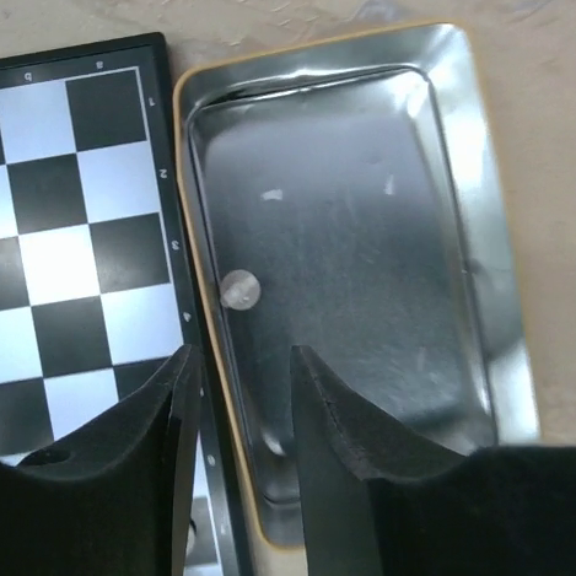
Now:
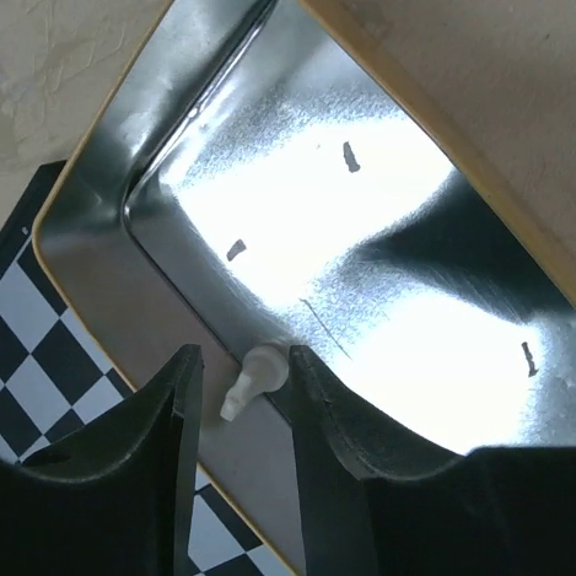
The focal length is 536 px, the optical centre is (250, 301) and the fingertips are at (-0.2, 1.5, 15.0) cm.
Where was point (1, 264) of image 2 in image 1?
[43, 73]
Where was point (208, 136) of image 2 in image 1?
[304, 113]
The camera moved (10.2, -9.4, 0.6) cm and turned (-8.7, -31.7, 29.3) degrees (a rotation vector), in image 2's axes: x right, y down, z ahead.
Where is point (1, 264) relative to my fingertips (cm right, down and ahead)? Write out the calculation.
Same point in image 1: (43, 73)
Lens distortion: small
Corrected for the turn = (43, 73) rotated by (8.7, 31.7, -29.3) degrees = (234, 58)
Shift in x = 234 − 1 = 233 px
Pixels from centre = 234 − 250 = -16 px
Depth = (focal length × move right − pixels from centre × move ahead) / shift = (536 × 10.2 − (-16) × 0.6) / 233 = (5467.2 − (-9.6)) / 233 = 5476.8 / 233 = 23.5 cm
Right of the camera = (x − centre x) × depth / focal length = (1 − 250) × 23.5 / 536 = -10.9 cm
Down from the camera = (y − centre y) × depth / focal length = (264 − 301) × 23.5 / 536 = -1.6 cm
From the fingertips = (right, down, depth) − fingertips = (-10.9, -1.6, 23.5) − (-0.2, 1.5, 15.0) = (-10.7, -3.1, 8.5) cm
If I closed now, would that point be between the fingertips? no
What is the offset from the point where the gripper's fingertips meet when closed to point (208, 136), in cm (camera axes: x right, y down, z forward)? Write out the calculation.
Same point in image 1: (304, 113)
Lens distortion: small
Corrected for the turn = (304, 113) rotated by (8.7, 31.7, -29.3) degrees = (495, -119)
Shift in x = 495 − 208 = 287 px
Pixels from centre = 495 − 250 = 245 px
Depth = (focal length × move right − pixels from centre × move ahead) / shift = (536 × 10.2 − 245 × 0.6) / 287 = (5467.2 − 147) / 287 = 5320.2 / 287 = 18.5 cm
Right of the camera = (x − centre x) × depth / focal length = (208 − 250) × 18.5 / 536 = -1.4 cm
Down from the camera = (y − centre y) × depth / focal length = (136 − 301) × 18.5 / 536 = -5.7 cm
From the fingertips = (right, down, depth) − fingertips = (-1.4, -5.7, 18.5) − (-0.2, 1.5, 15.0) = (-1.2, -7.2, 3.5) cm
If I closed now, would that point be between the fingertips? no
